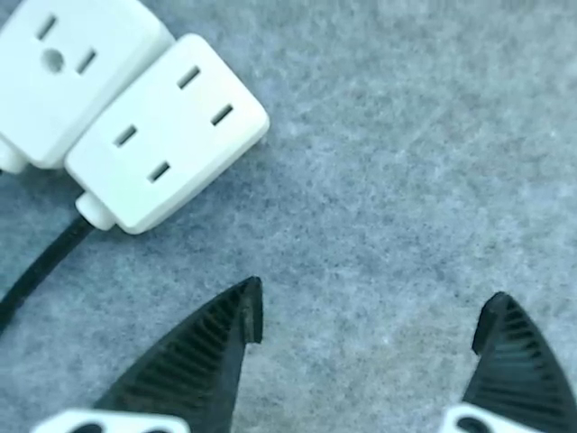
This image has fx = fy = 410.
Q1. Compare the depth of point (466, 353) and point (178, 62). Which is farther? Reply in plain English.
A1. Depth comparison of point (466, 353) and point (178, 62): the farther is point (466, 353).

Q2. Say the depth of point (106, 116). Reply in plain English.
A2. Point (106, 116) has a depth from the camera of 3.9 in.

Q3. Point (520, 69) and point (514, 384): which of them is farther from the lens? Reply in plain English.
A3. Depth comparison of point (520, 69) and point (514, 384): the farther is point (520, 69).

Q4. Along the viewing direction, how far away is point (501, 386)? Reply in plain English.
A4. From where the picture was taken, point (501, 386) is about 3.3 in away.

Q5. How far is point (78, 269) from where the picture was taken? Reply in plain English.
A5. The z-distance from the camera to point (78, 269) is 4.8 in.

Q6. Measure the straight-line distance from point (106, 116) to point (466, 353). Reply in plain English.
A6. From point (106, 116) to point (466, 353) it is 4.8 in.

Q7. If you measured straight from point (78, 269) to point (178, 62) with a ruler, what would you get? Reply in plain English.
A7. Point (178, 62) lies at a distance from point (78, 269) of about 2.7 in.

